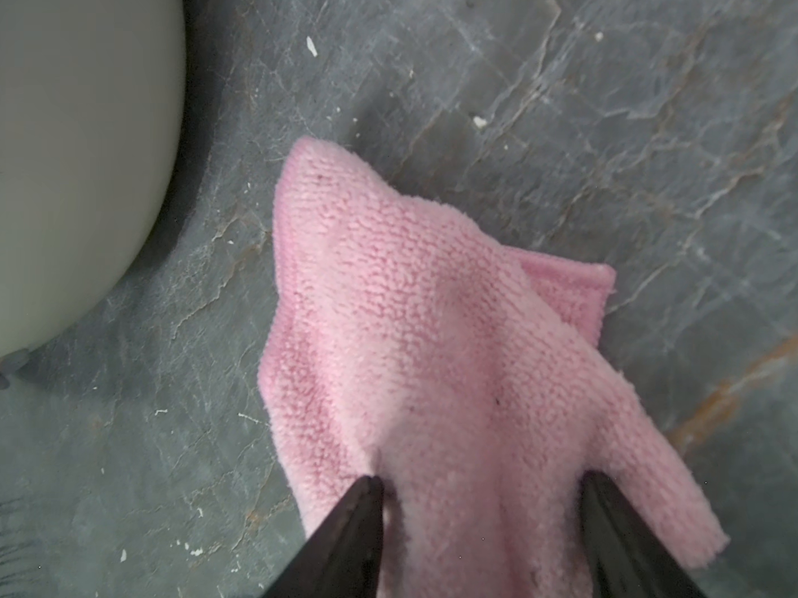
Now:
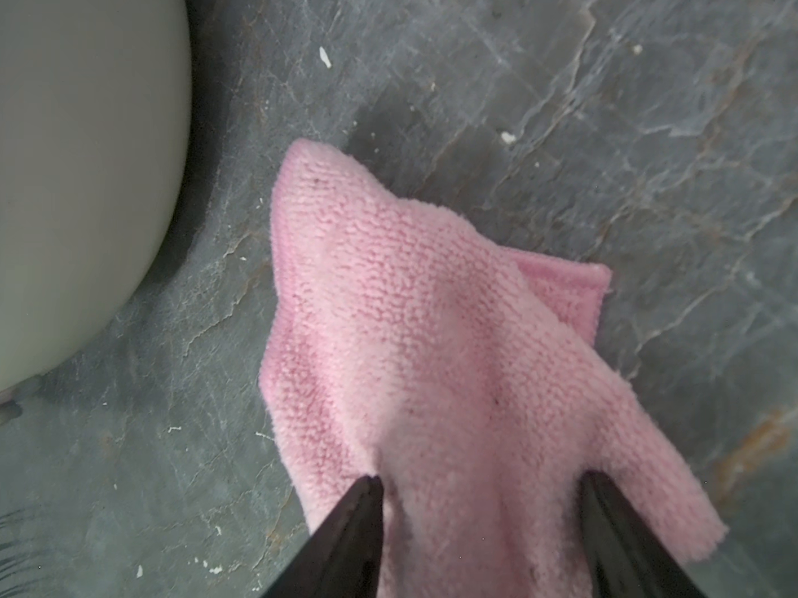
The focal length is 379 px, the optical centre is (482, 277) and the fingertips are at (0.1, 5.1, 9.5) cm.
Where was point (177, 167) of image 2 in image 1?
[169, 154]
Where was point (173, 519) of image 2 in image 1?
[157, 502]
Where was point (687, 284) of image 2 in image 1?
[643, 260]
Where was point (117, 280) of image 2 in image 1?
[105, 259]
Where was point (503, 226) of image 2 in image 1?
[474, 207]
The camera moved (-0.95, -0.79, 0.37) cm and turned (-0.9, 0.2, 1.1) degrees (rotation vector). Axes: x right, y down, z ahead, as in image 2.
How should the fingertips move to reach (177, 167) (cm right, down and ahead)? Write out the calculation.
Same point in image 1: (169, 154)
Lens distortion: small
With the camera's turn undone = (169, 154) rotated by (0.9, -0.2, -1.1) degrees = (163, 153)
Parallax in x = 163 - 177 = -14 px
Pixels from centre = 163 - 482 = -319 px
Depth = (focal length * move right - pixels from centre * move ahead) / parallax = (379 * (-0.95) - (-319) * 0.37) / (-14) = (-360.05 - (-118.03)) / (-14) = -242.02 / (-14) = 17.3 cm
Right of the camera ≈ -14.0 cm
Down from the camera ≈ -4.7 cm
Offset = (right, down, depth) - fingertips = (-14.0, -4.7, 17.3) - (0.1, 5.1, 9.5) = (-14.1, -9.8, 7.8) cm
Would the fingertips close on that exact spot? no
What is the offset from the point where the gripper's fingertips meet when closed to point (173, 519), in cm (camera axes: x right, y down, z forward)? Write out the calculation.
Same point in image 1: (157, 502)
Lens distortion: small
With the camera's turn undone = (157, 502) rotated by (0.9, -0.2, -1.1) degrees = (162, 501)
Parallax in y = 501 - 519 = -18 px
Pixels from centre = 501 - 277 = 224 px
Depth = (focal length * move down - pixels from centre * move ahead) / parallax = (379 * (-0.79) - 224 * 0.37) / (-18) = (-299.41 - 82.88) / (-18) = -382.29 / (-18) = 21.2 cm
Right of the camera ≈ -17.3 cm
Down from the camera ≈ 12.7 cm
Offset = (right, down, depth) - fingertips = (-17.3, 12.7, 21.2) - (0.1, 5.1, 9.5) = (-17.4, 7.6, 11.7) cm
Would the fingertips close on that exact spot? no
